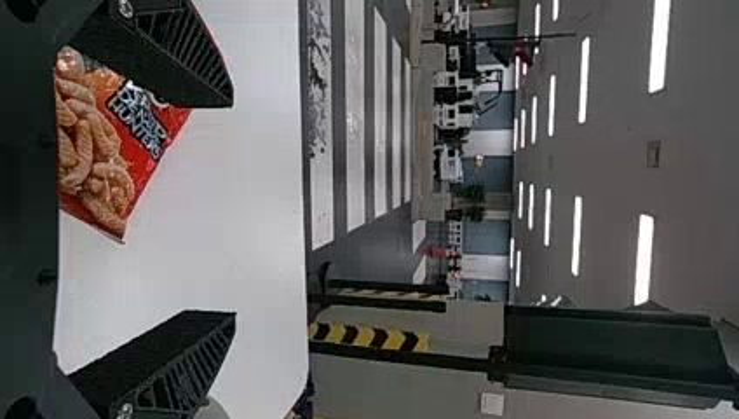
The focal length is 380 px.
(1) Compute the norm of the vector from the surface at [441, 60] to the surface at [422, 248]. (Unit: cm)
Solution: Approx. 372.9 centimetres
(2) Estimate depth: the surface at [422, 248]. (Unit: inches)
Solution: Approx. 315.3 inches
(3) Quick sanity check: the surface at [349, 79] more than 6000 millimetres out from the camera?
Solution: No
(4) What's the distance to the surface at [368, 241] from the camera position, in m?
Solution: Approx. 3.881 metres
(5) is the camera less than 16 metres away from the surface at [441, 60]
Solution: Yes
